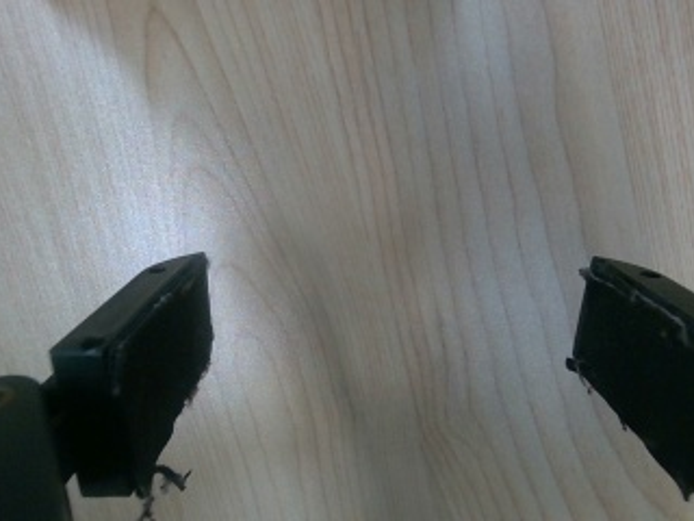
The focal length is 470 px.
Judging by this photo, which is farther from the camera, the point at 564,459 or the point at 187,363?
the point at 564,459

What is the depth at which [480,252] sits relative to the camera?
0.479 feet

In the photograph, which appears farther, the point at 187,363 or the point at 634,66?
the point at 634,66

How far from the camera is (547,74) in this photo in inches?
5.59

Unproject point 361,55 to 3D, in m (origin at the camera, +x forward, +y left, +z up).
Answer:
(0.137, -0.004, 0.060)

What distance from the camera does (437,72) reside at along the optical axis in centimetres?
13.9

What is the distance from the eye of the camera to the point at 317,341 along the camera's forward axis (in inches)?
5.71

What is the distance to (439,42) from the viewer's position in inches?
5.45

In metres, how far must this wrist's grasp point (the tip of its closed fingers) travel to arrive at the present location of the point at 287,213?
0.043

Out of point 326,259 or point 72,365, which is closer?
point 72,365

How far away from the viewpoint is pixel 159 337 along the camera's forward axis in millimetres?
75

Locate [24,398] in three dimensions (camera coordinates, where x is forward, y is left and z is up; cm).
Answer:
(6.1, 4.2, -1.8)

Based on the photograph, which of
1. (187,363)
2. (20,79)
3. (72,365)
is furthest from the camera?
(20,79)

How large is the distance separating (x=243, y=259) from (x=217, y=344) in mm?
27

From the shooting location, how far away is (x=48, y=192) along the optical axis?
0.134 metres

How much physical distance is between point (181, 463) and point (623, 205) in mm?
161

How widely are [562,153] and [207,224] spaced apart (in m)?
0.110

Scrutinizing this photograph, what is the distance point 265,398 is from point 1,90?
0.116 meters

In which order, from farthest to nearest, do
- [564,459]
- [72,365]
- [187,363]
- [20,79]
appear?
[564,459] > [20,79] > [187,363] > [72,365]

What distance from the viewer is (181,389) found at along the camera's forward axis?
83mm

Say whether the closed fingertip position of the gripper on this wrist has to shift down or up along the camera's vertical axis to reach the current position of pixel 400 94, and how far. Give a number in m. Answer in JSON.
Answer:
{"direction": "up", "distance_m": 0.055}

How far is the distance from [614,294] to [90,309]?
0.445ft

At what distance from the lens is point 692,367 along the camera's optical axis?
0.226 feet

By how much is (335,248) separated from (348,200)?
0.015 m

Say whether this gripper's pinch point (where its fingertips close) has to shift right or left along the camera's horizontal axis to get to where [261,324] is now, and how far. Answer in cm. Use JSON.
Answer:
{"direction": "left", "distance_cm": 3.5}

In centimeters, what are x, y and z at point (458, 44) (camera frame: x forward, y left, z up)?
(13.9, -3.3, 6.4)

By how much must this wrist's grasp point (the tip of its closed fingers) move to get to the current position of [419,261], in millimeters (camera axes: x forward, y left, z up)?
(32, -14, 6)
